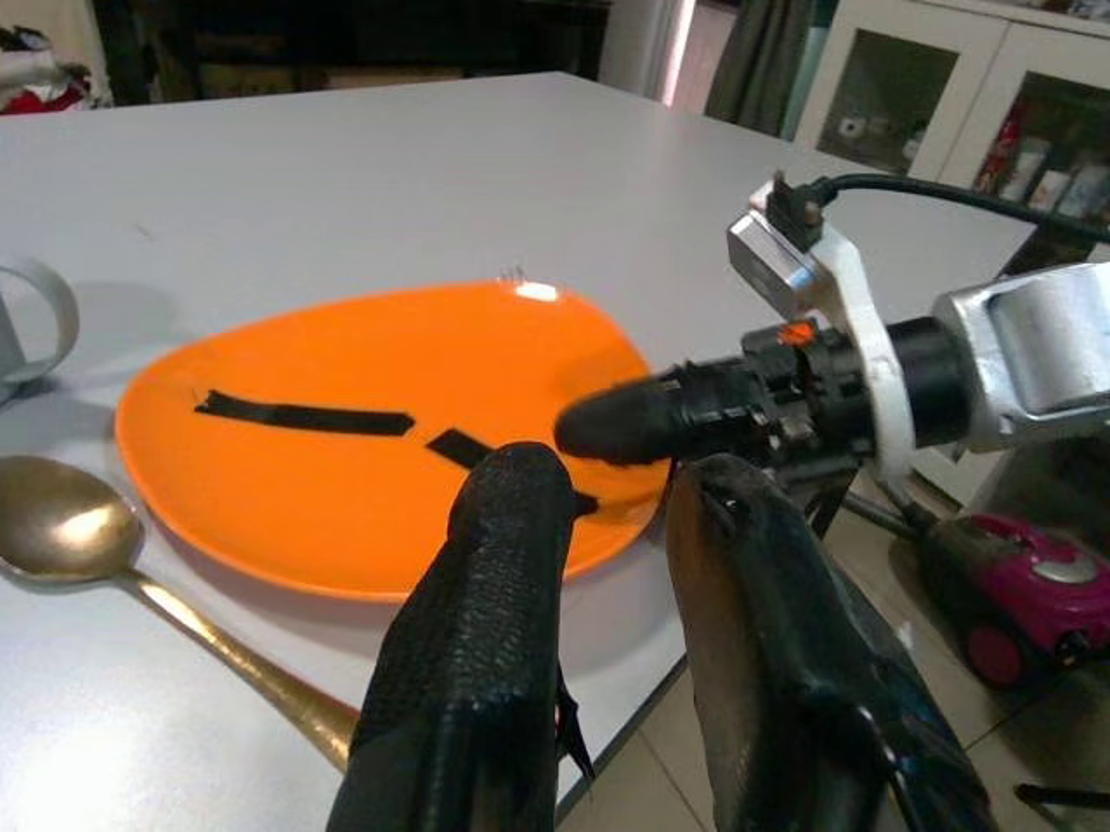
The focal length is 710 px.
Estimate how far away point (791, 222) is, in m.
0.253
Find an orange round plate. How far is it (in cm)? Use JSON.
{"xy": [538, 333], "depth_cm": 37.2}
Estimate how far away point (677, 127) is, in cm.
88.9
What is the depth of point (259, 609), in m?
0.237
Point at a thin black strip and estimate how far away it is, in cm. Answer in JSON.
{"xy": [372, 423], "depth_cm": 31.7}
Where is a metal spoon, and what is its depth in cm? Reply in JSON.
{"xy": [71, 529], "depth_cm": 24.8}
